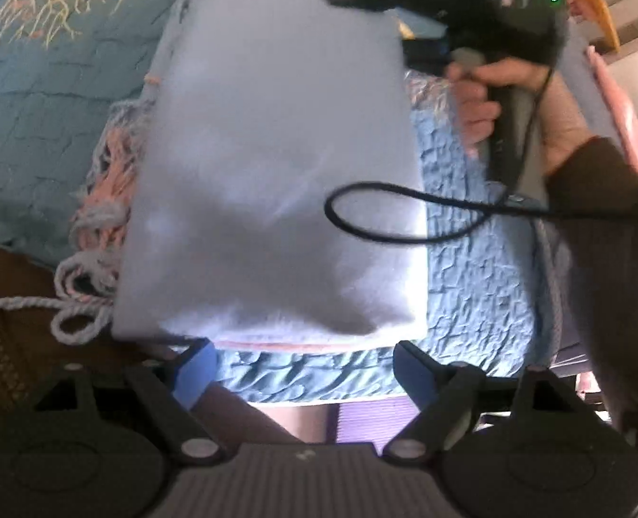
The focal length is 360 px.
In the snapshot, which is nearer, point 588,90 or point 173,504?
point 173,504

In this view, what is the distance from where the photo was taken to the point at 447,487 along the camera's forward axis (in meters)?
0.048

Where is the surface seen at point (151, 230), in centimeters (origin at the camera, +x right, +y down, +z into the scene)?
(-7.6, -1.3, 15.1)

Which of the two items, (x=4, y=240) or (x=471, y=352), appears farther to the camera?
(x=471, y=352)

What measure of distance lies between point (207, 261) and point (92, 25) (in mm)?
212

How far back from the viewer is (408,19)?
15.67 inches

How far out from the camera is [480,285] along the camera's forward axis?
0.354 m

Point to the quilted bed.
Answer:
(24, 105)

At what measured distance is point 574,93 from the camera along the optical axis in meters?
0.414

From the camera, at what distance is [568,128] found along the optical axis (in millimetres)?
184

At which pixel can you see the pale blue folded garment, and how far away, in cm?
(272, 162), 17.5 cm

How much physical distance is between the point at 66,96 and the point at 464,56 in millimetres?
273

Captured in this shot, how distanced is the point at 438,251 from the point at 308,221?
201mm

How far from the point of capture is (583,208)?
178 mm

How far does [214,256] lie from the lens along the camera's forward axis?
0.156 metres

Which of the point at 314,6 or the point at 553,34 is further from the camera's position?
the point at 314,6

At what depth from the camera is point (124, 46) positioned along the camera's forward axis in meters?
0.194

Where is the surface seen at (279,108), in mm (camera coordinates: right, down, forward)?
(-21, -83, 186)

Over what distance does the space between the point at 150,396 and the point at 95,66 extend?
0.739 feet
